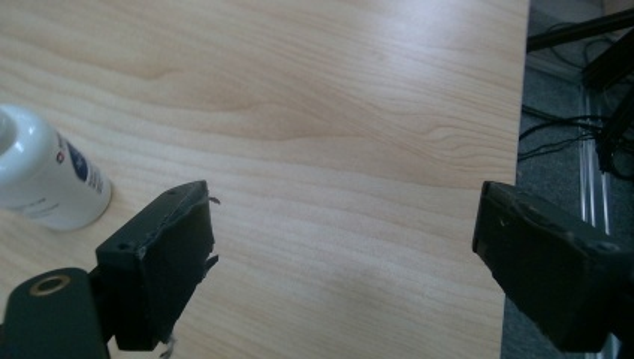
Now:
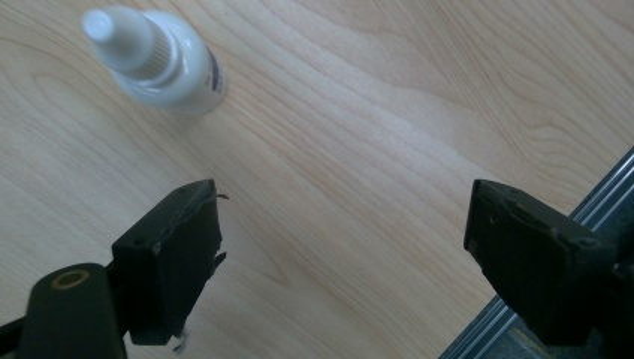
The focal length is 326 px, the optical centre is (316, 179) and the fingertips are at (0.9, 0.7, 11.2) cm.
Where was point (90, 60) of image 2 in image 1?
out of view
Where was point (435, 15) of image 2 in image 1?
[293, 81]
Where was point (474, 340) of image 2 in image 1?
out of view
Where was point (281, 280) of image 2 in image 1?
out of view
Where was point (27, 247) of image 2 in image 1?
out of view
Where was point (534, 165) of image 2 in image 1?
[448, 162]
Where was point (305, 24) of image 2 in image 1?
[181, 120]
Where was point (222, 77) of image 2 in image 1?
[96, 175]
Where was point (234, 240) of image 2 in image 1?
out of view
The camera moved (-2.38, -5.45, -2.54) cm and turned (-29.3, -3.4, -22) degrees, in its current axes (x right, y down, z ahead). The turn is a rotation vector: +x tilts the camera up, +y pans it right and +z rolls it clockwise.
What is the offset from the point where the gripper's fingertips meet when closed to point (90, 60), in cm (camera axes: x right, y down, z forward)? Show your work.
In image 1: out of view, so can't triangulate
Depth by eye ≈ 14.5 cm
Right of the camera = (x - centre x) · depth / focal length = (90 - 316) · 14.5 / 326 = -10.1 cm
Down from the camera = (y - centre y) · depth / focal length = (60 - 179) · 14.5 / 326 = -5.3 cm
Offset = (right, down, depth) - fingertips = (-10.1, -5.3, 14.5) - (0.9, 0.7, 11.2) = (-11.0, -6.0, 3.3) cm
Between the fingers? no
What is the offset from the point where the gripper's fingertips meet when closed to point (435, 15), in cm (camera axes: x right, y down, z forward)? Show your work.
In image 1: (293, 81)
Lens distortion: small
Without the rotation = (293, 81) rotated by (29.3, 3.4, 22) degrees = (401, -152)
Disparity in y = -152 - 15 = -167 px
Pixels from centre = -152 - 179 = -331 px
Depth = (focal length · move down - pixels from centre · move ahead) / disparity = (326 · (-5.45) - (-331) · (-2.54)) / (-167) = (-1776.7 - 840.74) / (-167) = -2617.44 / (-167) = 15.7 cm
Right of the camera = (x - centre x) · depth / focal length = (435 - 316) · 15.7 / 326 = 5.7 cm
Down from the camera = (y - centre y) · depth / focal length = (15 - 179) · 15.7 / 326 = -7.9 cm
Offset = (right, down, depth) - fingertips = (5.7, -7.9, 15.7) - (0.9, 0.7, 11.2) = (4.8, -8.6, 4.5) cm
Between the fingers? no
